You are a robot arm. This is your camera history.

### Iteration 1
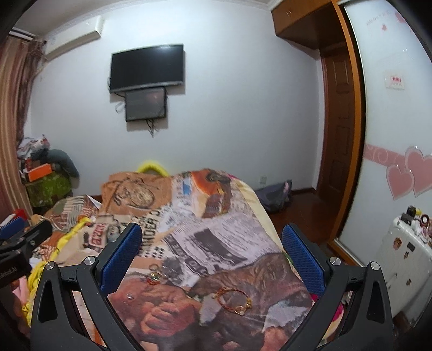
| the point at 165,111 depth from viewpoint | 1.38 m |

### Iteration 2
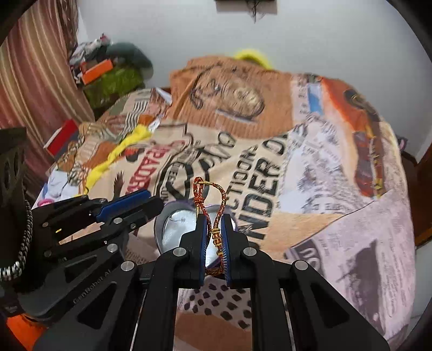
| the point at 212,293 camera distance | 0.15 m |

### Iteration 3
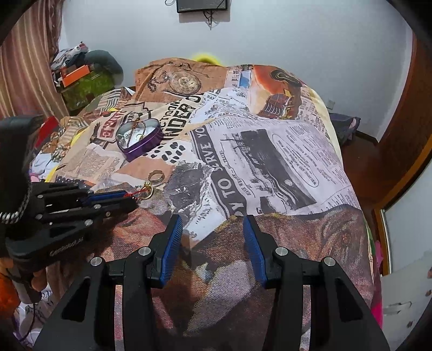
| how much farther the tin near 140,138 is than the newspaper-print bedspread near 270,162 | 0.05 m |

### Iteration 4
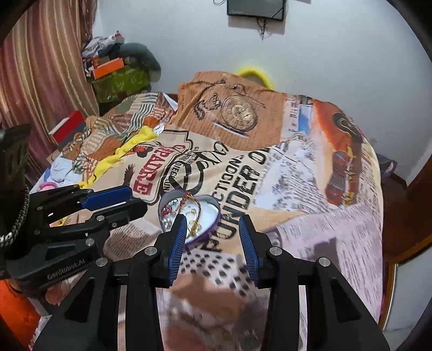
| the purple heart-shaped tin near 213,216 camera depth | 0.25 m |
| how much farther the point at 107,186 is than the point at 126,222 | 0.21 m |
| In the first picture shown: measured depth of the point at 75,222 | 0.78 m |

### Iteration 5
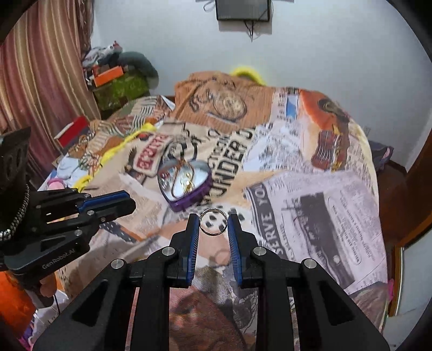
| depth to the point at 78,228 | 0.10 m |
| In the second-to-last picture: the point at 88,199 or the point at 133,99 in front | the point at 88,199 |
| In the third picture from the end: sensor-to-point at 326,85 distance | 1.06 m |
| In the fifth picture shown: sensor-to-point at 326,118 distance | 0.47 m |
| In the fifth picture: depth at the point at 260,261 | 0.07 m |
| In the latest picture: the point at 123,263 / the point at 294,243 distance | 0.20 m |
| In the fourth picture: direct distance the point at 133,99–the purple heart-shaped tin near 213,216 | 1.02 m |
